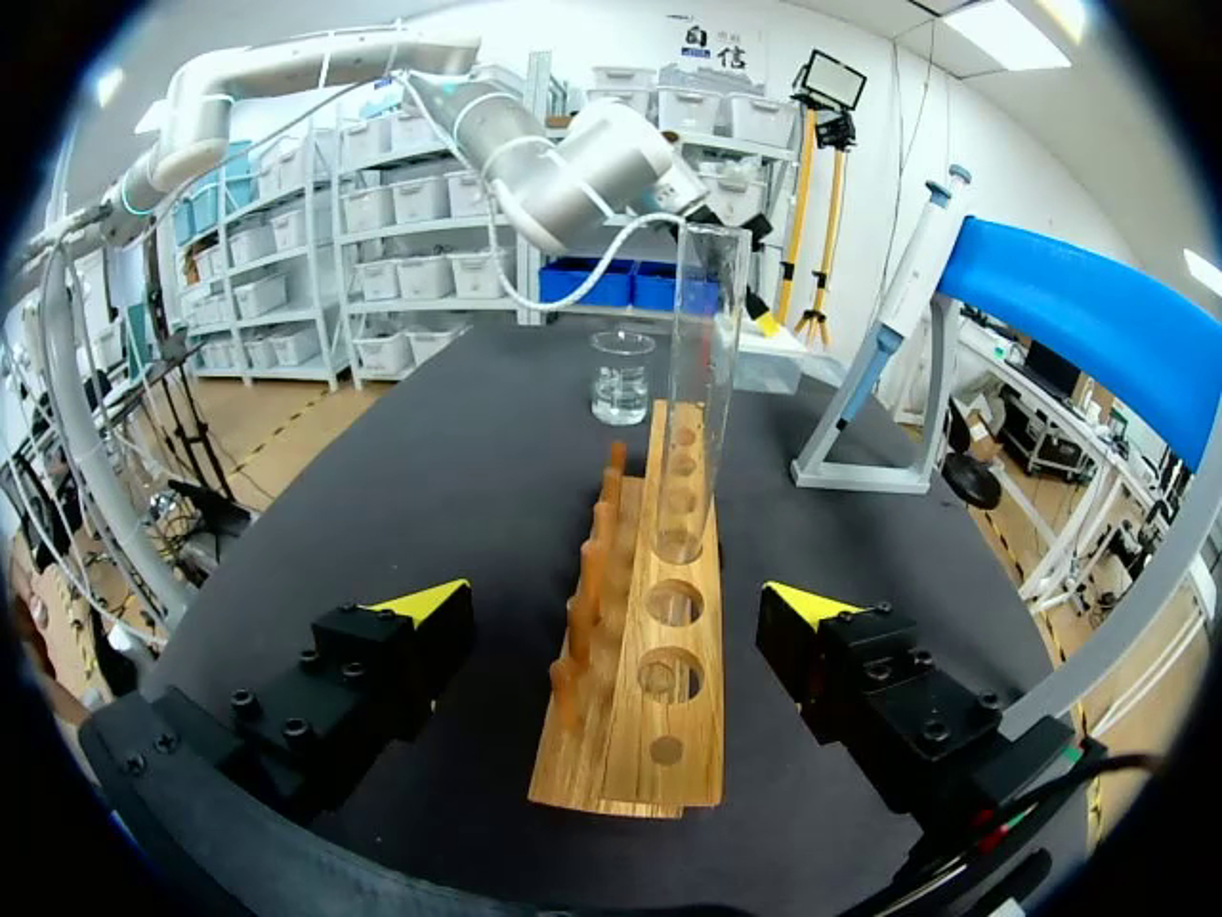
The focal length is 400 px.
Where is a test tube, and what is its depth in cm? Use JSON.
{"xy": [715, 253], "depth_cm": 9.9}
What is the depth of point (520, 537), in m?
0.277
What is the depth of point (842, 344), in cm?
222.9
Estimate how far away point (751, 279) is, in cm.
207.9
